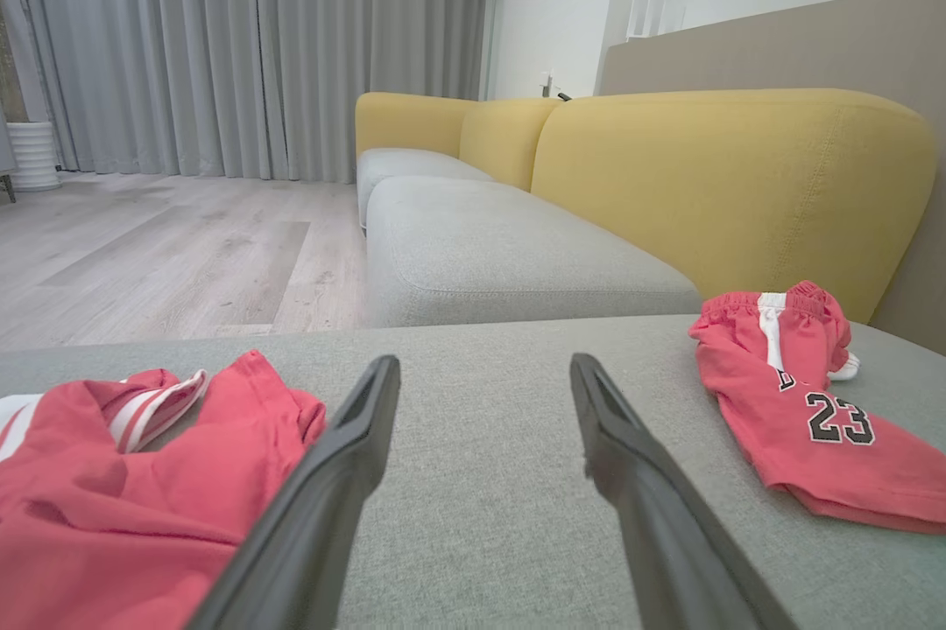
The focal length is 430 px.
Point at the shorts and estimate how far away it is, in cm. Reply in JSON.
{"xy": [806, 421], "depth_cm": 25.2}
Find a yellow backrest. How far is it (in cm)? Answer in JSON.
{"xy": [736, 184], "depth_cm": 74.3}
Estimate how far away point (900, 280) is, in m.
0.739
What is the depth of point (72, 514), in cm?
12.5
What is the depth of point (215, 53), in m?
2.680
